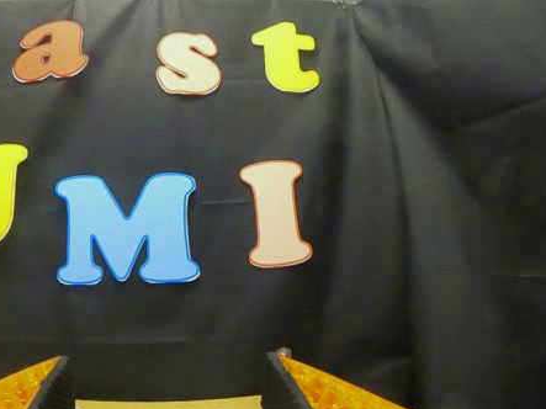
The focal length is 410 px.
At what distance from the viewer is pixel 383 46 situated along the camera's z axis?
3.692 feet

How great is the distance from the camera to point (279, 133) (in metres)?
1.107

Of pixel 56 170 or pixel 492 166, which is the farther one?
pixel 56 170

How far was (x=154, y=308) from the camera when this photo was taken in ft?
3.021

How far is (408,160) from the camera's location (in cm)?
103.2

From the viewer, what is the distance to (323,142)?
1141mm

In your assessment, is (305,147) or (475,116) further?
(305,147)

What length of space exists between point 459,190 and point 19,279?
3.660 feet

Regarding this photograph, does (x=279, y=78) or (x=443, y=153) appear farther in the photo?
(x=279, y=78)

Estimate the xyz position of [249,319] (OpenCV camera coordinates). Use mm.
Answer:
(-49, 335, 981)

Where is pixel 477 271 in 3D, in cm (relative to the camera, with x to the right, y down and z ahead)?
(47.5, 16.8, 80.5)

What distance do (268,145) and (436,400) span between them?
0.879m

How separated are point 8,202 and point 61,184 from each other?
6.19 inches

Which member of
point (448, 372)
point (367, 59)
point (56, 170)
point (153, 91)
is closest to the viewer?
point (448, 372)

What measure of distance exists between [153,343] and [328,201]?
63.0cm

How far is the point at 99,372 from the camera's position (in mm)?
848

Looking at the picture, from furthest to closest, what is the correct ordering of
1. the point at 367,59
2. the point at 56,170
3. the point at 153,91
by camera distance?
the point at 367,59
the point at 153,91
the point at 56,170

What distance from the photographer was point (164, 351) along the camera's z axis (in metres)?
0.907

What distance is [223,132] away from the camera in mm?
1062

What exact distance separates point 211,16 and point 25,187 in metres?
0.853

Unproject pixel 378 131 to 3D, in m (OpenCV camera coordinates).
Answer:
(0.322, -0.237, 1.128)

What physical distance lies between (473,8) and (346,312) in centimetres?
92.5

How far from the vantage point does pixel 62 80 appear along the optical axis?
0.968m
